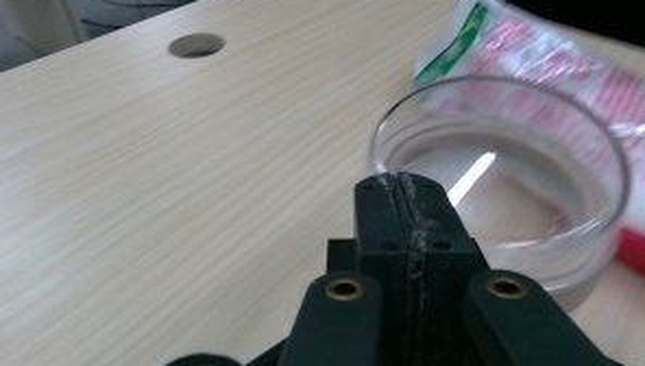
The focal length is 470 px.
<question>Compared with the spot at (312,86), is the spot at (256,279) closer to the camera? (yes/no)</question>
<answer>yes</answer>
<question>How much distance separates the camera from the spot at (86,177)? Use millimeters.</question>
<answer>Around 299 millimeters.</answer>
<question>Looking at this photo, what's the depth of the spot at (210,22)? Use millimeters.</question>
<answer>462 millimeters from the camera.</answer>
<question>Seen from the camera, which is farther off, the spot at (94,282) or the spot at (175,68)?</question>
<answer>I think the spot at (175,68).</answer>
